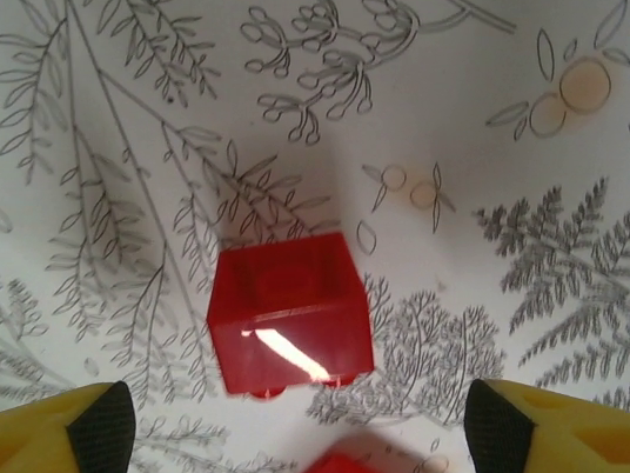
Q1. Say the depth of the red brick. Answer in centimetres. A rough figure will do. Return JSON.
A1. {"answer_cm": 9}

Q2. If I want the jaws centered on the red brick vertically in the wrist view, how far up or down do I go (centimetres)? A rough figure will do. Return JSON. Positive means down.
A2. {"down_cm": -2}

